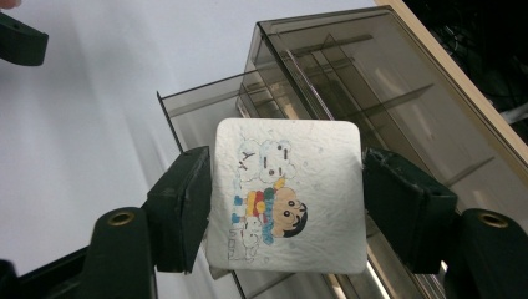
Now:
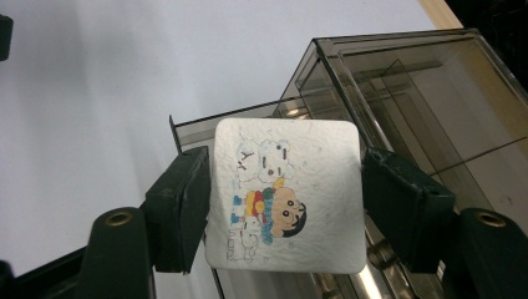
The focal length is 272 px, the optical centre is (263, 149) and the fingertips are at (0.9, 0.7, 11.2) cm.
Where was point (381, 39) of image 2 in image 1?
[310, 19]
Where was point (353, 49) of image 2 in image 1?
[289, 27]
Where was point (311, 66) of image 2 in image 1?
[259, 44]
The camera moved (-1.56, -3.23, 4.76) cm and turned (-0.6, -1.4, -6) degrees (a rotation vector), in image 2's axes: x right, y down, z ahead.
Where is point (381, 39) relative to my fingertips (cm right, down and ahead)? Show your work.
Match in image 1: (310, 19)
Lens distortion: small
Without the rotation = (310, 19) rotated by (0.6, 1.4, 6) degrees = (331, 21)
Parallax in x = 331 − 381 = -50 px
Pixels from centre = 331 − 263 = 68 px
Depth = (focal length × move right − pixels from centre × move ahead) ÷ parallax = (272 × (-1.56) − 68 × 4.76) ÷ (-50) = (-424.32 − 323.68) ÷ (-50) = -748 ÷ (-50) = 15.0 cm
Right of the camera = (x − centre x) × depth ÷ focal length = (381 − 263) × 15.0 ÷ 272 = 6.5 cm
Down from the camera = (y − centre y) × depth ÷ focal length = (39 − 149) × 15.0 ÷ 272 = -6.1 cm
From the fingertips = (right, down, depth) − fingertips = (6.5, -6.1, 15.0) − (0.9, 0.7, 11.2) = (5.6, -6.8, 3.8) cm
Between the fingers? no
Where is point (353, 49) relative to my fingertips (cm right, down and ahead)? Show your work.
Match in image 1: (289, 27)
Lens distortion: small
Without the rotation = (289, 27) rotated by (0.6, 1.4, 6) degrees = (309, 27)
Parallax in x = 309 − 353 = -44 px
Pixels from centre = 309 − 263 = 46 px
Depth = (focal length × move right − pixels from centre × move ahead) ÷ parallax = (272 × (-1.56) − 46 × 4.76) ÷ (-44) = (-424.32 − 218.96) ÷ (-44) = -643.28 ÷ (-44) = 14.6 cm
Right of the camera = (x − centre x) × depth ÷ focal length = (353 − 263) × 14.6 ÷ 272 = 4.8 cm
Down from the camera = (y − centre y) × depth ÷ focal length = (49 − 149) × 14.6 ÷ 272 = -5.4 cm
From the fingertips = (right, down, depth) − fingertips = (4.8, -5.4, 14.6) − (0.9, 0.7, 11.2) = (3.9, -6.1, 3.4) cm
Between the fingers? no
